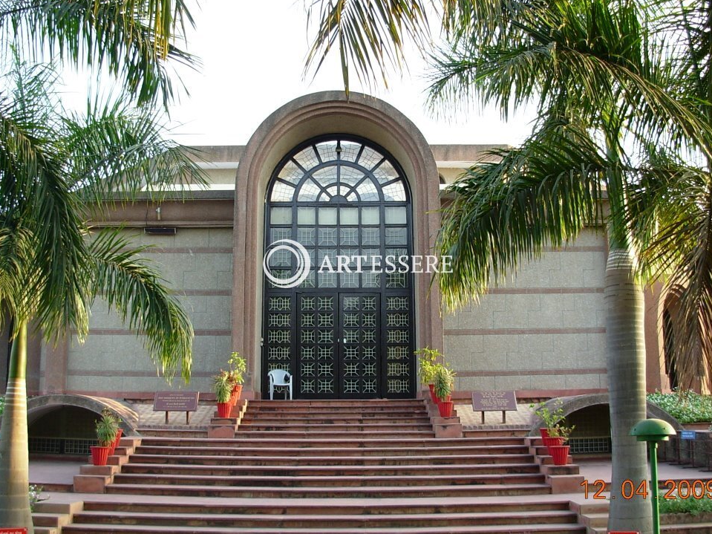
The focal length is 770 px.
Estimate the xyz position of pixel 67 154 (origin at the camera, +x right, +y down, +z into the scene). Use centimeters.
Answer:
(-332, -129, 889)

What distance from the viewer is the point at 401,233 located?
59.2ft

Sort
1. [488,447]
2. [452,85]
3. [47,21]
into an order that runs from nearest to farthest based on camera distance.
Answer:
[47,21] → [452,85] → [488,447]

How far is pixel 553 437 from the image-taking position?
12.5m

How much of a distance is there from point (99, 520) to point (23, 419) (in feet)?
7.94

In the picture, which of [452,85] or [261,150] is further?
[261,150]

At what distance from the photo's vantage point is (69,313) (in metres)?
6.52

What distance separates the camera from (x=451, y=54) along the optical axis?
1081 cm

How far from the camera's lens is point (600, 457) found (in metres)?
15.8

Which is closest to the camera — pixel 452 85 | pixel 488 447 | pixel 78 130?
pixel 78 130

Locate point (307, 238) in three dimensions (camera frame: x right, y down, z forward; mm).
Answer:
(-1127, -677, 18032)

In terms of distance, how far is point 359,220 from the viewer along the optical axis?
1807 centimetres

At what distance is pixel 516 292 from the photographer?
57.3 feet

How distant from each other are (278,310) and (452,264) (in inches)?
399

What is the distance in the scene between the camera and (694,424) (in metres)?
15.0

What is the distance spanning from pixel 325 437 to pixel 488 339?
16.3 ft

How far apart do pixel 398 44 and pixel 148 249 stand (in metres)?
14.9

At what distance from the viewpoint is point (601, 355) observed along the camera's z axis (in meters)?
17.2

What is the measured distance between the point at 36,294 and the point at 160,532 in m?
4.31

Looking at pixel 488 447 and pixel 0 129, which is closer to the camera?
pixel 0 129

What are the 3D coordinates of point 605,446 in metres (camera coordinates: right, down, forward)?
(5.21, 3.75, 16.11)

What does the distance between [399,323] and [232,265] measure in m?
4.00

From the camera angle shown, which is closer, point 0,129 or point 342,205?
point 0,129
